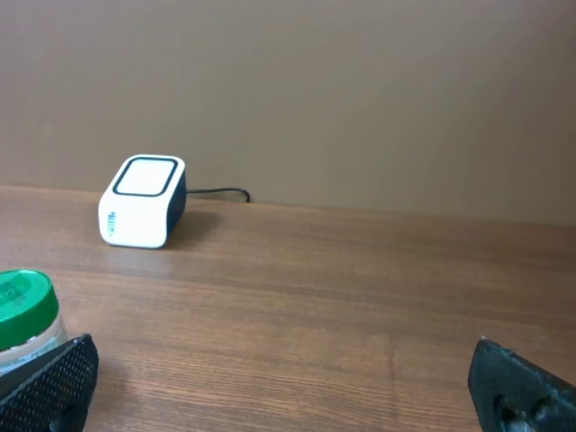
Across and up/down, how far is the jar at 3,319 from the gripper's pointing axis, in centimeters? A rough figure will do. Left: 18 cm / down: 9 cm.
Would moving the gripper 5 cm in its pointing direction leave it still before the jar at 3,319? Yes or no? Yes.
